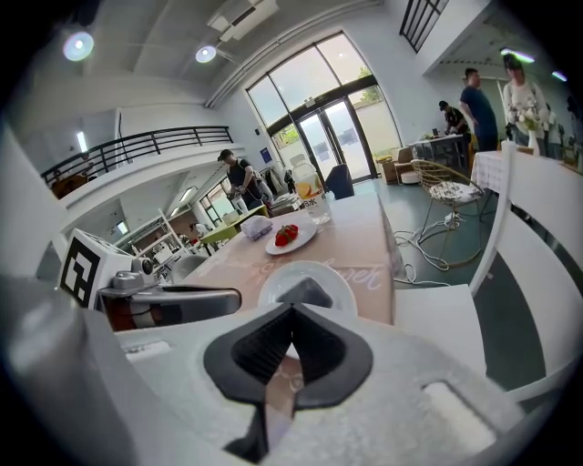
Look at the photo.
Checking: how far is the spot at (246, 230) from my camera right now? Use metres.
0.558 metres
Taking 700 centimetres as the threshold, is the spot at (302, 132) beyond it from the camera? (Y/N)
N
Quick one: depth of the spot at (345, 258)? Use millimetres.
223 millimetres
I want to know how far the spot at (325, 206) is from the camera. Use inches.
14.4 inches
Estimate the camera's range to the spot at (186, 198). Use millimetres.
4802 millimetres
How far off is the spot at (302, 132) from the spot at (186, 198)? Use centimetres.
513.3 centimetres
